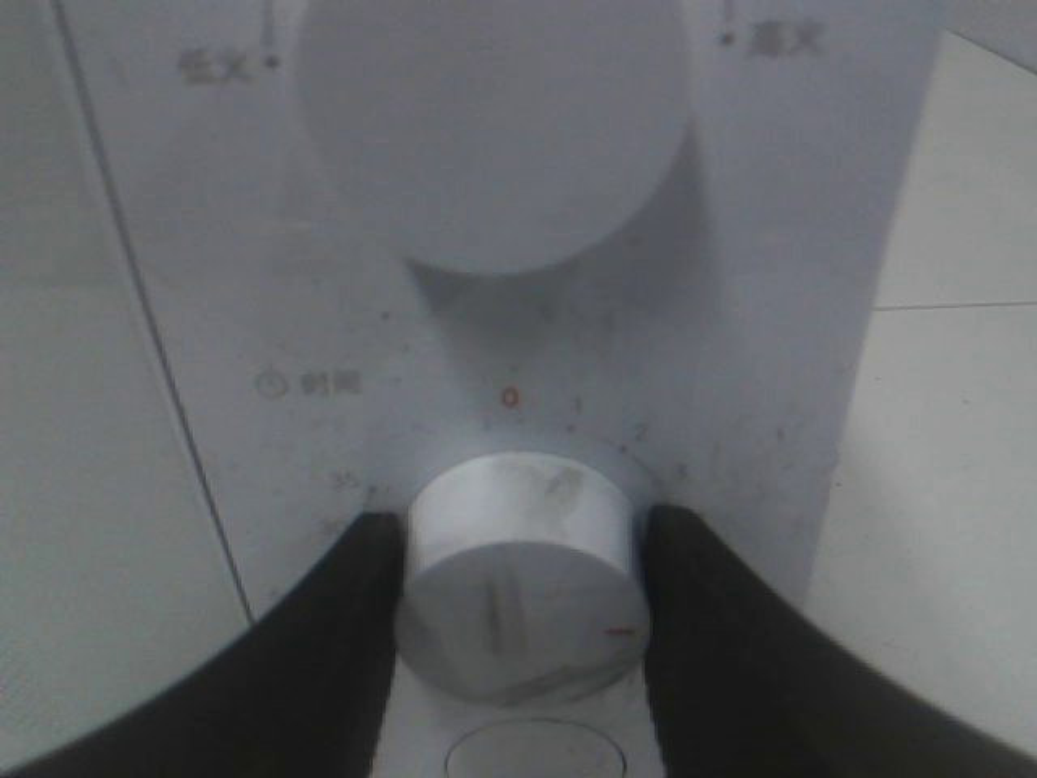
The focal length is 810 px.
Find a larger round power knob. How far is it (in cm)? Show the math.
Position in the image: (495, 120)
Edges: (315, 136), (679, 136)
Span in pixels = 679 - 315 = 364 px
True span ≈ 3.5 cm
Depth = focal length * true span / span in pixels = 810 * 3.5 / 364 = 7.8 cm
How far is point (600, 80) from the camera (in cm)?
7.4
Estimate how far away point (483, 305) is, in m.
0.105
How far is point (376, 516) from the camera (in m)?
0.112
